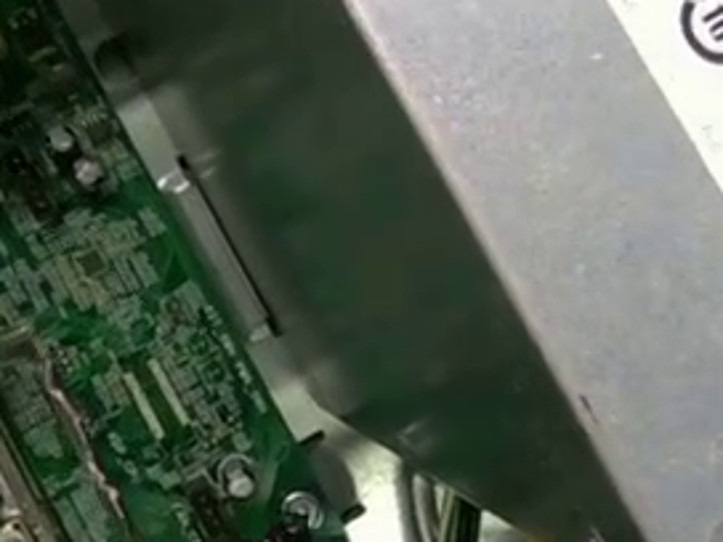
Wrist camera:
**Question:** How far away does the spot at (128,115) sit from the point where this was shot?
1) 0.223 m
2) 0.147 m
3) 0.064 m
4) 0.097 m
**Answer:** 1

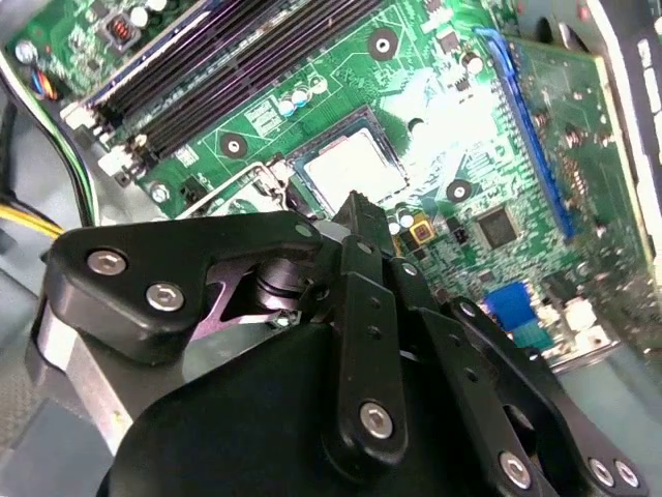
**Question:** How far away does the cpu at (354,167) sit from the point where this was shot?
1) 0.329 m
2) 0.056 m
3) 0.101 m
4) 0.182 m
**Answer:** 4

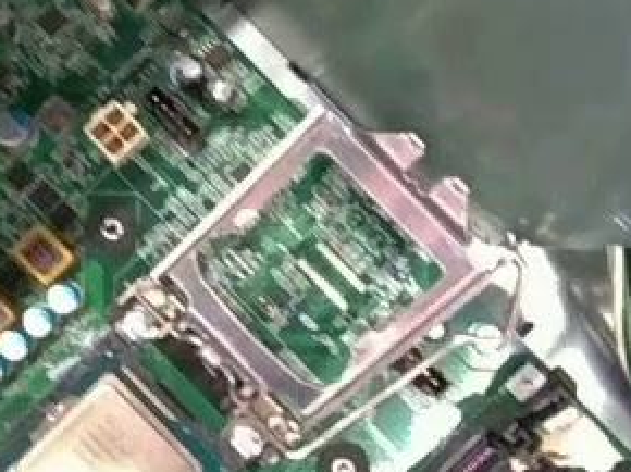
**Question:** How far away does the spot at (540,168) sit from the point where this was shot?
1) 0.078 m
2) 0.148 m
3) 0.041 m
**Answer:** 2

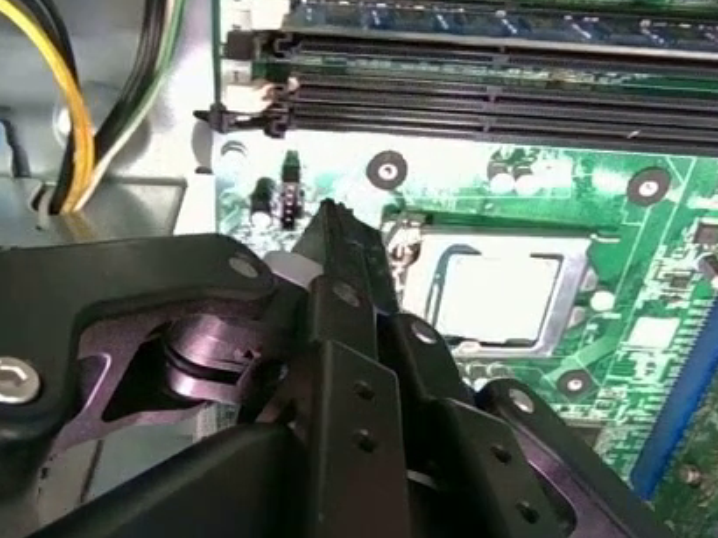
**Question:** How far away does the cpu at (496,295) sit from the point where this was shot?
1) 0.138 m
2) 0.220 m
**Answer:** 2

